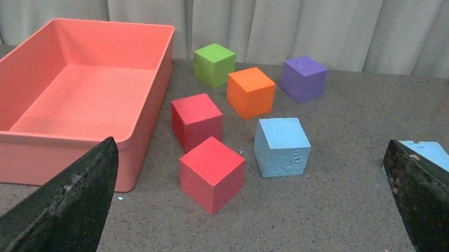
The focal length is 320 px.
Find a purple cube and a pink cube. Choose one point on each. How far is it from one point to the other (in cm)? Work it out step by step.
Purple cube: at (303, 75), depth: about 57.9 cm
Pink cube: at (212, 170), depth: about 38.2 cm
Offset across the image: about 20.4 cm
Depth offset = 57.9 - 38.2 = 19.7 cm
Total distance = sqrt(offset across the image^2 + depth offset^2) = sqrt(20.4^2 + 19.7^2) = 28.4 cm
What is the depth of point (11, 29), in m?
0.736
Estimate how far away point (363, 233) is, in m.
0.385
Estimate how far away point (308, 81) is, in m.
0.588
